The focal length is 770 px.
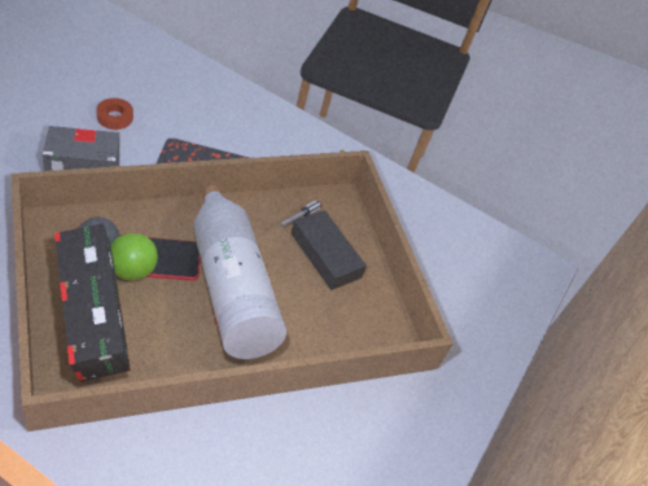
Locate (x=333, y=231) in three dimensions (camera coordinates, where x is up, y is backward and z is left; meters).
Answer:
(0.019, -1.276, -0.015)

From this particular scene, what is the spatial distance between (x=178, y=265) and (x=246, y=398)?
0.807 ft

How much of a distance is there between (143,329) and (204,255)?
0.142 metres

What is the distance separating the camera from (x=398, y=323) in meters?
1.230

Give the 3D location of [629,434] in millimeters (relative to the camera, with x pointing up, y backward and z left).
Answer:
(-146, -603, -231)

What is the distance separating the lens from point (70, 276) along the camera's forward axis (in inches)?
40.00

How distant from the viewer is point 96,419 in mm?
1021

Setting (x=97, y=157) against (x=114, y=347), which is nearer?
(x=114, y=347)

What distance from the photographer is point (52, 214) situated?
1222mm

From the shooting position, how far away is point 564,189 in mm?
2822

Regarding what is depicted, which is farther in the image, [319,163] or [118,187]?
[319,163]

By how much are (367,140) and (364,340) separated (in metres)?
1.666

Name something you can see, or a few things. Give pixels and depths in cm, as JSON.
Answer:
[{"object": "bottle", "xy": [237, 279], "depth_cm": 105.8}, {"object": "box", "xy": [328, 249], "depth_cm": 124.9}]

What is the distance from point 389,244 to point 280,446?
0.397 m

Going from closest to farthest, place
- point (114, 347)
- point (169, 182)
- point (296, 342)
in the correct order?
point (114, 347) → point (296, 342) → point (169, 182)

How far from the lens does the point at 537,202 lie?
275.0 cm

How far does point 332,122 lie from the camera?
110.26 inches

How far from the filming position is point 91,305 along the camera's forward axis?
0.996m
